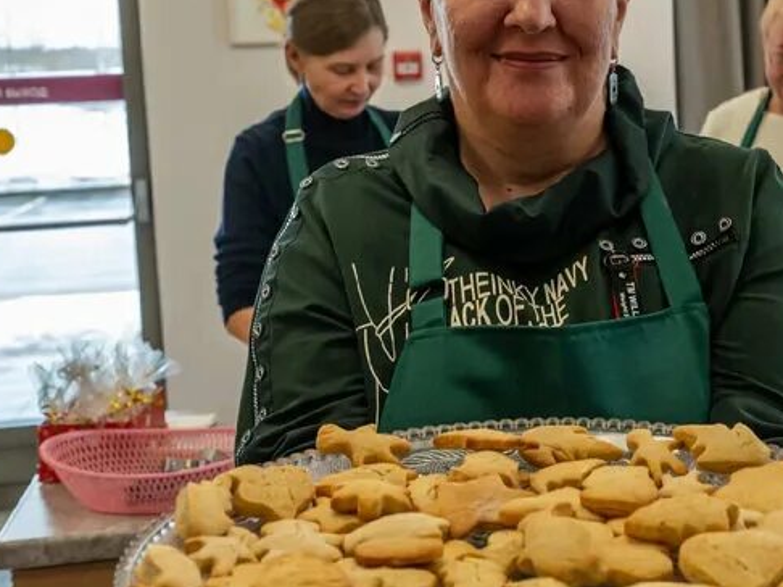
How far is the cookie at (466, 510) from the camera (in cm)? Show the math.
Edge pixels: (428, 497), (524, 494)
Physical size ≈ 7.3 cm
Apparent size = √((524 - 428)² + (497 - 494)²) = 96 px
Focal length ≈ 1280 px
Depth = focal length · physical size / apparent size = 1280 · 7.3 / 96 = 97.3 cm
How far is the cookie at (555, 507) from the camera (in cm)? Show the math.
Edge pixels: (498, 523), (595, 514)
Physical size ≈ 7.3 cm
Apparent size = √((595 - 498)² + (523 - 514)²) = 97 px
Depth = focal length · physical size / apparent size = 1280 · 7.3 / 97 = 96.3 cm
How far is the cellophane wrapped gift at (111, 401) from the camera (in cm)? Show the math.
Edge pixels: (59, 353), (59, 481)
Physical size ≈ 18.8 cm
Apparent size = 481 - 353 = 128 px
Depth = focal length · physical size / apparent size = 1280 · 18.8 / 128 = 188.0 cm
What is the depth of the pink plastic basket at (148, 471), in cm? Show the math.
Edge pixels: (43, 466), (233, 461)
Physical size ≈ 26.8 cm
Apparent size = √((233 - 43)² + (466 - 461)²) = 190 px
Depth = focal length · physical size / apparent size = 1280 · 26.8 / 190 = 180.5 cm
